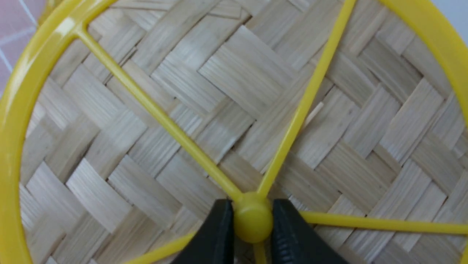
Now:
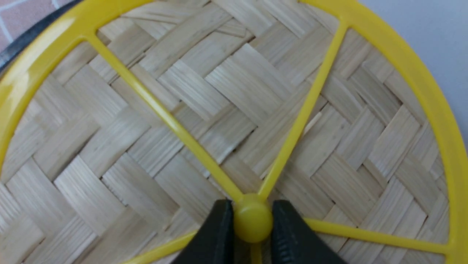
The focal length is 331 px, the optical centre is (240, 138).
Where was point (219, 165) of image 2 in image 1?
moved
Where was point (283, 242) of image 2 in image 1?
on the gripper
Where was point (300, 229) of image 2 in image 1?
on the gripper
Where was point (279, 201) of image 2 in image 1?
on the gripper
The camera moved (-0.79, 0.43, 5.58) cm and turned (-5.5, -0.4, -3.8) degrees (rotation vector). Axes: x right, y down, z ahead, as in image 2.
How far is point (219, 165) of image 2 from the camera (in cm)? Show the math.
Match in image 1: it moved, so can't triangulate
Depth by eye ≈ 11.8 cm
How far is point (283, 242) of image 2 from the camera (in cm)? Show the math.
Match in image 1: it moves with the camera, so can't triangulate
Depth by eye ≈ 9.3 cm
